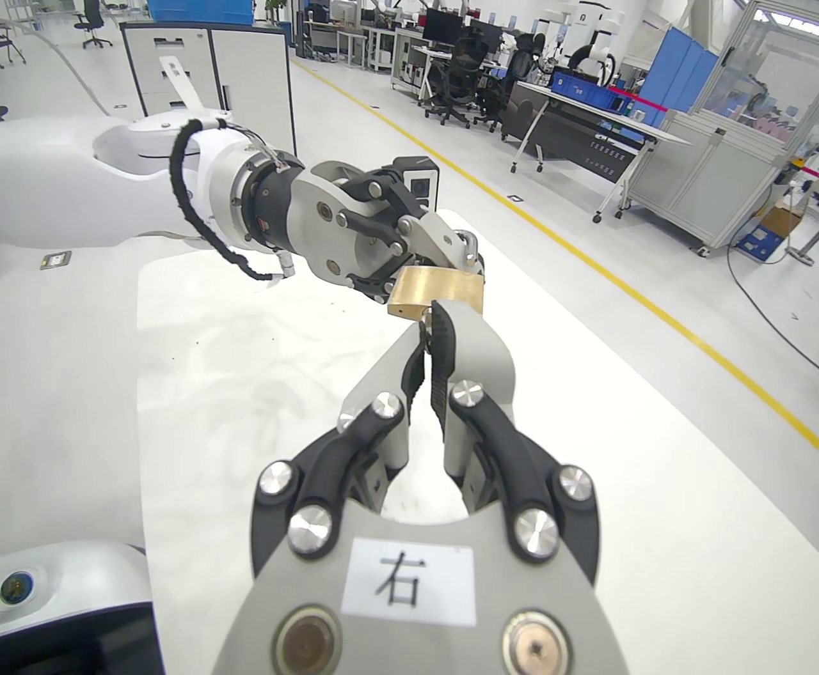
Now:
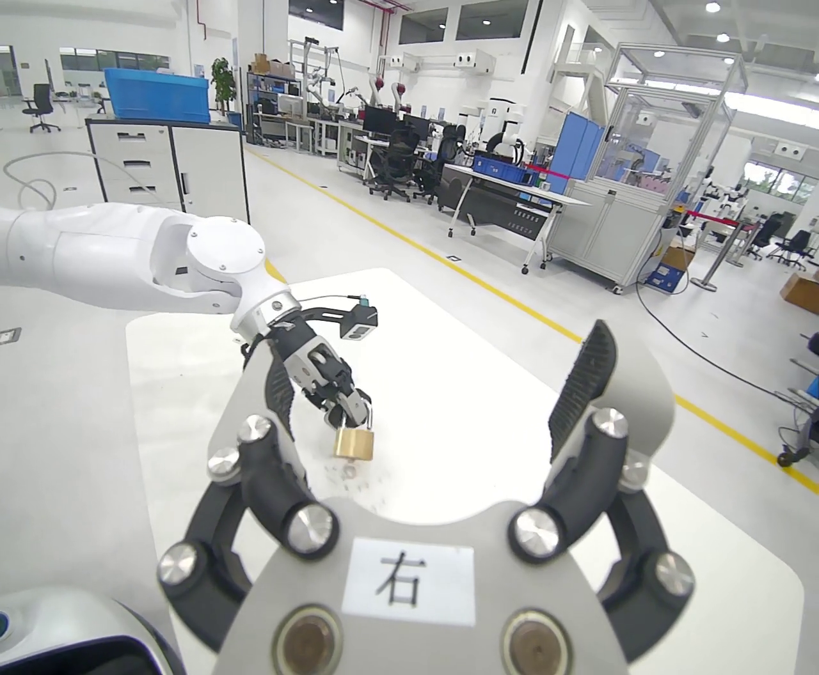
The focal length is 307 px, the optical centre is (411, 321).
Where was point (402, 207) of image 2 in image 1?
[460, 134]
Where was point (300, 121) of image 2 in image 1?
[353, 30]
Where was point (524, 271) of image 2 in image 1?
[597, 219]
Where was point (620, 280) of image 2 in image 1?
[709, 241]
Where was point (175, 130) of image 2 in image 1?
[215, 34]
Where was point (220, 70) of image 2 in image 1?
out of view
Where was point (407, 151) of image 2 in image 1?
[472, 65]
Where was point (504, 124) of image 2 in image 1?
[594, 35]
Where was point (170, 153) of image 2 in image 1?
[210, 62]
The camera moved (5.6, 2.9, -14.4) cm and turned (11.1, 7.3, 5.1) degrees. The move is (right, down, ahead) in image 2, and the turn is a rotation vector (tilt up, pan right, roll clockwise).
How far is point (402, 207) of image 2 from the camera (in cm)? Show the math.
Match in image 1: (460, 134)
Lens distortion: small
Without the rotation = (460, 134) rotated by (-11.1, -7.3, -5.1) degrees = (405, 207)
Disparity in x = 405 - 402 = 3 px, too small to triangulate
Estimated depth ~ 420.0 cm
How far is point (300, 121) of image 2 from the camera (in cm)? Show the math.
Match in image 1: (353, 30)
Lens distortion: too large to triangulate
Estimated depth ~ 563.5 cm
